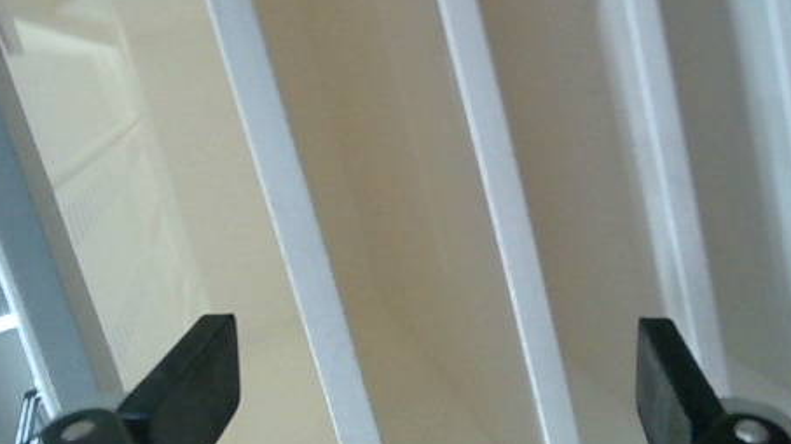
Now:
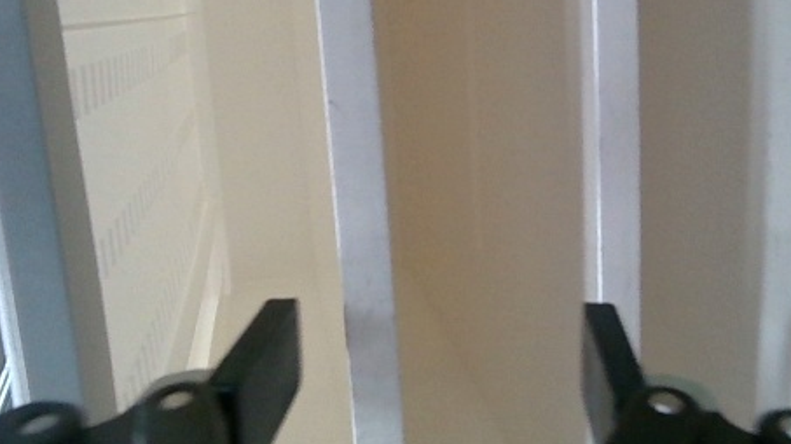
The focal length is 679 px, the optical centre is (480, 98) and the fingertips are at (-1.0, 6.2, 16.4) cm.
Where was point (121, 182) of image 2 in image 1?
[116, 285]
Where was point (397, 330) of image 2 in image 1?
[358, 364]
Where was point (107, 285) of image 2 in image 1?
[122, 369]
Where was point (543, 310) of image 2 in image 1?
[488, 321]
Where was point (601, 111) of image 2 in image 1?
[485, 162]
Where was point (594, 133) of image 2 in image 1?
[485, 179]
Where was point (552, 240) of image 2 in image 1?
[480, 264]
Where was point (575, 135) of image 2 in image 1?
[474, 181]
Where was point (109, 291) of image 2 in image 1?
[124, 372]
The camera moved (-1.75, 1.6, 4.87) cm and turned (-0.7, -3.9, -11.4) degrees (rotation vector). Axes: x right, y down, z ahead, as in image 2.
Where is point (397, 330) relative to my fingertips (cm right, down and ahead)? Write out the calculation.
In image 1: (358, 364)
Lens distortion: small
Without the rotation = (358, 364) rotated by (0.7, 3.9, 11.4) degrees = (357, 327)
Parallax in x = 357 - 397 = -40 px
Pixels from centre = 357 - 480 = -123 px
Depth = (focal length * move right - pixels from centre * move ahead) / parallax = (679 * (-1.75) - (-123) * 4.87) / (-40) = (-1188.25 - (-599.01)) / (-40) = -589.24 / (-40) = 14.7 cm
Right of the camera = (x - centre x) * depth / focal length = (397 - 480) * 14.7 / 679 = -1.8 cm
Down from the camera = (y - centre y) * depth / focal length = (330 - 98) * 14.7 / 679 = 5.0 cm
From the fingertips = (right, down, depth) - fingertips = (-1.8, 5.0, 14.7) - (-1.0, 6.2, 16.4) = (-0.8, -1.2, -1.7) cm
Would closing now pinch that exact spot? maybe
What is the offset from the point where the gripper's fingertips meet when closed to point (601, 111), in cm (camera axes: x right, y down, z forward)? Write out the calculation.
In image 1: (485, 162)
Lens distortion: small
Without the rotation = (485, 162) rotated by (0.7, 3.9, 11.4) degrees = (519, 158)
Parallax in x = 519 - 601 = -82 px
Pixels from centre = 519 - 480 = 39 px
Depth = (focal length * move right - pixels from centre * move ahead) / parallax = (679 * (-1.75) - 39 * 4.87) / (-82) = (-1188.25 - 189.93) / (-82) = -1378.18 / (-82) = 16.8 cm
Right of the camera = (x - centre x) * depth / focal length = (601 - 480) * 16.8 / 679 = 3.0 cm
Down from the camera = (y - centre y) * depth / focal length = (111 - 98) * 16.8 / 679 = 0.3 cm
From the fingertips = (right, down, depth) - fingertips = (3.0, 0.3, 16.8) - (-1.0, 6.2, 16.4) = (4.0, -5.9, 0.4) cm
Would closing now pinch that exact spot? no
